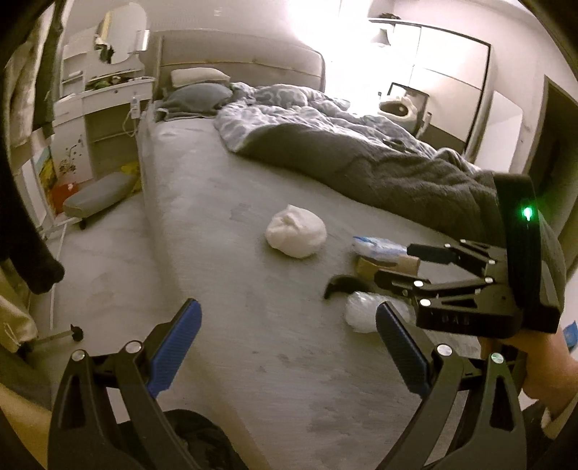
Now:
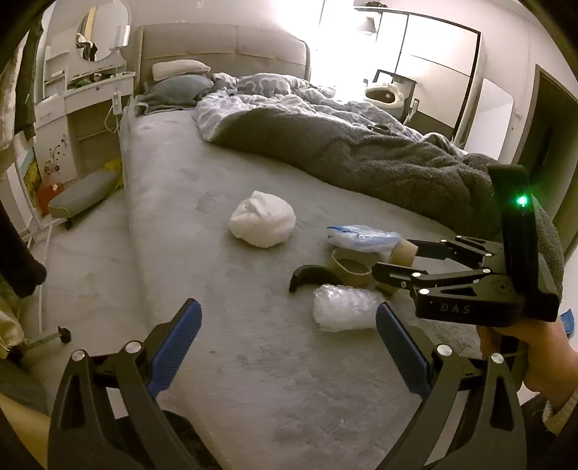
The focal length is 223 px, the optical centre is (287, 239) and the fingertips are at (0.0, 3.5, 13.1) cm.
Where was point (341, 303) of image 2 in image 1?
[370, 308]
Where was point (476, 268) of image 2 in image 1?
[479, 276]
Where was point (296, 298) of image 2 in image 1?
[330, 303]
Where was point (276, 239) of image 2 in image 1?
[310, 251]
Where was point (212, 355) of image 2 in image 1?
[254, 355]
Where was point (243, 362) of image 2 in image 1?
[284, 360]
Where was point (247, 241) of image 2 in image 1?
[283, 252]
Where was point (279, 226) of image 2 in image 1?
[313, 239]
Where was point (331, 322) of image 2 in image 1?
[362, 324]
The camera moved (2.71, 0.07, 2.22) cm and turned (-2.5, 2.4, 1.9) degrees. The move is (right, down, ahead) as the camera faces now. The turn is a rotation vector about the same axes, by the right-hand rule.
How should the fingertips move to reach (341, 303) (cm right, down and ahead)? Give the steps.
In image 1: (370, 308)
Lens distortion: too large to triangulate
Depth by eye ≈ 16.0 cm
Right of the camera ≈ 4.1 cm
Down from the camera ≈ 4.8 cm
Offset = (right, down, depth) − fingertips = (4.1, 4.8, 16.0) − (0.0, 3.5, 13.1) = (4.1, 1.3, 2.9) cm
Is that point where the fingertips would close? no
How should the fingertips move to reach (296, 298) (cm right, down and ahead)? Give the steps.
In image 1: (330, 303)
Lens distortion: small
Without the rotation = (330, 303) rotated by (2.5, -2.4, -1.9) degrees = (322, 291)
Parallax in x = 322 − 296 = 26 px
Pixels from centre = 322 − 287 = 35 px
Depth = (focal length × move right − pixels from centre × move ahead) ÷ parallax = (223 × 2.71 − 35 × 2.22) ÷ 26 = (604.33 − 77.7) ÷ 26 = 526.63 ÷ 26 = 20.3 cm
Right of the camera ≈ 0.9 cm
Down from the camera ≈ 5.5 cm
Offset = (right, down, depth) − fingertips = (0.9, 5.5, 20.3) − (0.0, 3.5, 13.1) = (0.9, 2.0, 7.2) cm
Is that point where the fingertips would close? no
